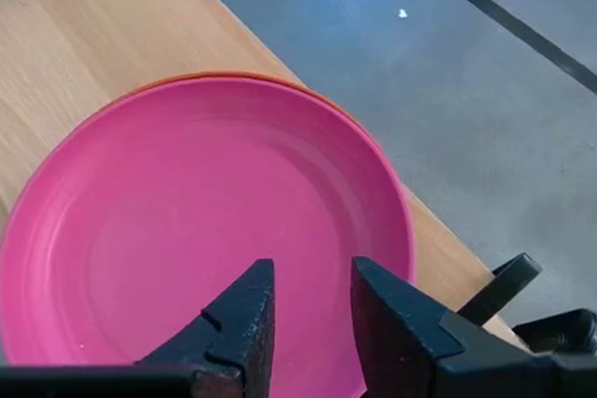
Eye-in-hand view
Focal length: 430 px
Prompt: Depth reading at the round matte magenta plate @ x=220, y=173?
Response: approx. 0.242 meters

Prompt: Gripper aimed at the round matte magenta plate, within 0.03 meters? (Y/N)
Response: N

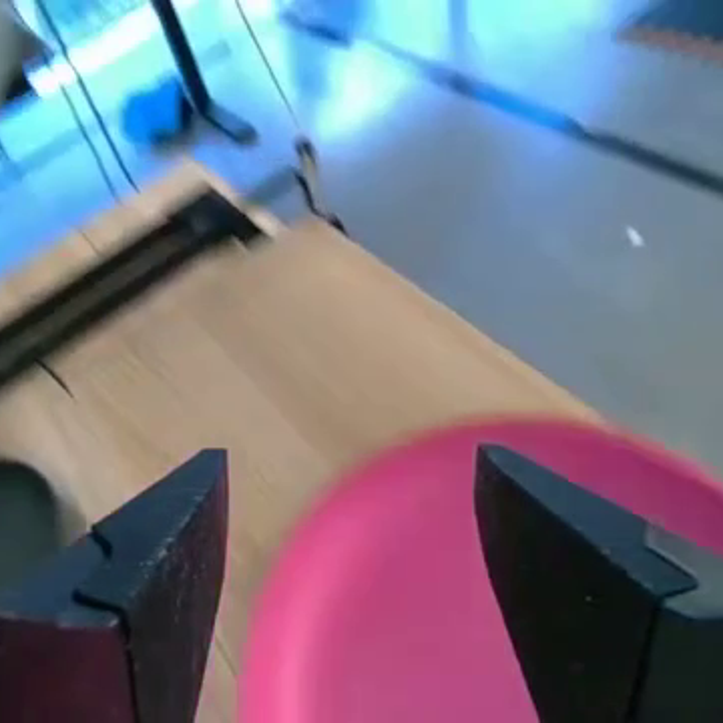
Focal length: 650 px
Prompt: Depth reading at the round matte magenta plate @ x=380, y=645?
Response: approx. 0.244 meters

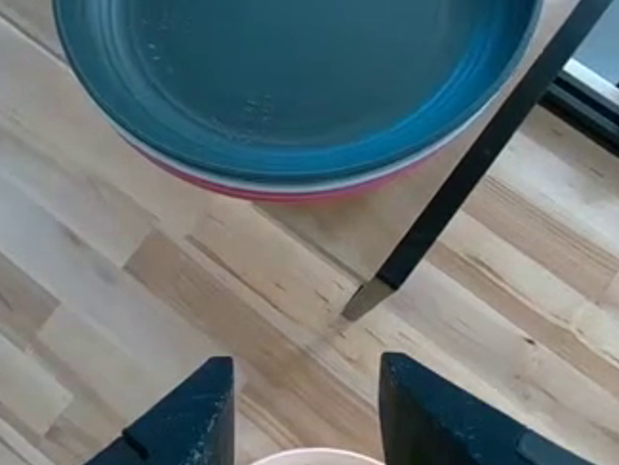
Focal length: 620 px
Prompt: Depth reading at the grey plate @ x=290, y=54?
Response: approx. 0.259 meters

